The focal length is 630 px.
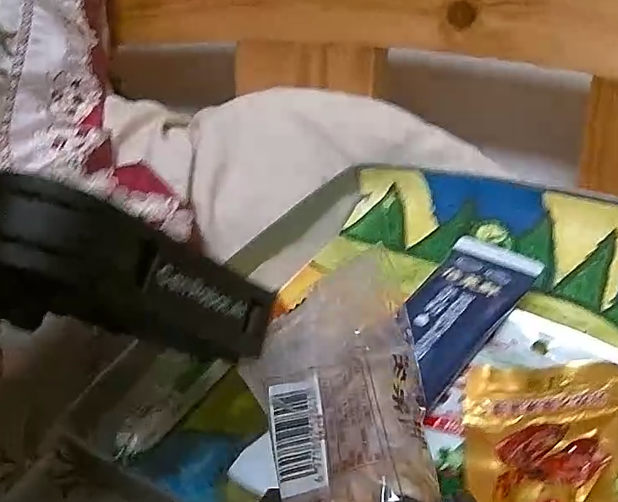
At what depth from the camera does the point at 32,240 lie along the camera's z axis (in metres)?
0.115

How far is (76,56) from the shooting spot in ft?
1.447

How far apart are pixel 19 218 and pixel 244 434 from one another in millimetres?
167

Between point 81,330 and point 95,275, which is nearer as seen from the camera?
point 95,275

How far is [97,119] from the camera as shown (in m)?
0.429

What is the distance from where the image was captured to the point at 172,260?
0.139 meters

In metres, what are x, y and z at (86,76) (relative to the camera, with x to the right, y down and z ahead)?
(-0.168, -0.136, 0.448)

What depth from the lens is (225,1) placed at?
45.9cm

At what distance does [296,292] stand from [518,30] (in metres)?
0.203

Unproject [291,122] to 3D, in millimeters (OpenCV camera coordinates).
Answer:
(-12, -84, 411)

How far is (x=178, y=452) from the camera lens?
252 millimetres

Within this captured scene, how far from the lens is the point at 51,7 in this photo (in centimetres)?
44.2

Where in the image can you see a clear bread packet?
(363, 447)

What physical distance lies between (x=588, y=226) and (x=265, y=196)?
0.610 feet

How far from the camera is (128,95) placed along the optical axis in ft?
1.843

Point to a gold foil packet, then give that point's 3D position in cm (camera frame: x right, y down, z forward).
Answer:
[549,439], at (8.0, 6.2, 19.4)

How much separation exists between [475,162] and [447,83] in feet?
0.196

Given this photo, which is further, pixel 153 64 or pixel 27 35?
pixel 153 64

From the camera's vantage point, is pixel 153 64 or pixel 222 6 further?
pixel 153 64
